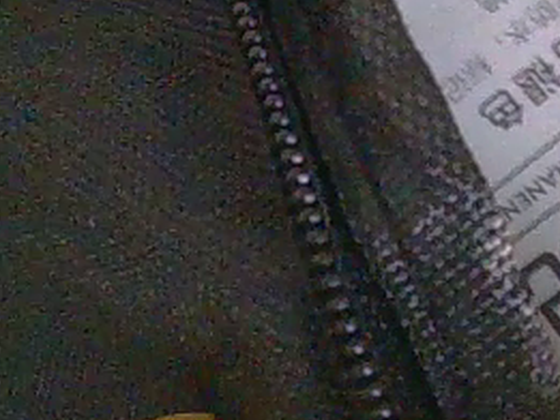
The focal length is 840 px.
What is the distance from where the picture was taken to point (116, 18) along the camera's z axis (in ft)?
0.326

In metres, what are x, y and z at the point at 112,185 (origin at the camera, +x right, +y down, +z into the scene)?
(-0.019, -0.003, 0.098)

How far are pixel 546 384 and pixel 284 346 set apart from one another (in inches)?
1.00

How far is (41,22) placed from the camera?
106mm

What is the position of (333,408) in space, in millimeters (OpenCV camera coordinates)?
(5, 19, 81)

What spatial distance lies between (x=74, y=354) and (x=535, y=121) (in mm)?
61

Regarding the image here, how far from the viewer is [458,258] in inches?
2.80

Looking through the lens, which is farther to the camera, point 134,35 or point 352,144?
point 134,35

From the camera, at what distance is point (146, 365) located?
0.097 metres

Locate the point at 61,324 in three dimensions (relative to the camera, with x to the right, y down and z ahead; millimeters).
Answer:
(-26, 13, 104)

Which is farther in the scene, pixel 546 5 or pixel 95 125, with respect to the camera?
pixel 95 125

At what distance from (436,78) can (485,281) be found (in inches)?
0.81

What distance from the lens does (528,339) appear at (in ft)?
0.239

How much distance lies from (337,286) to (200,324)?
2.1 centimetres

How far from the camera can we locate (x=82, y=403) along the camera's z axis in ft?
0.339

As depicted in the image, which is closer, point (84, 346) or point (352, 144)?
point (352, 144)

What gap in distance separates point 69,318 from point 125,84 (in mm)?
29

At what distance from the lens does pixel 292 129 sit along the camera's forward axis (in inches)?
3.05

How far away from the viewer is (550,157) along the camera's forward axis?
0.075m

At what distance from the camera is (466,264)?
71 mm
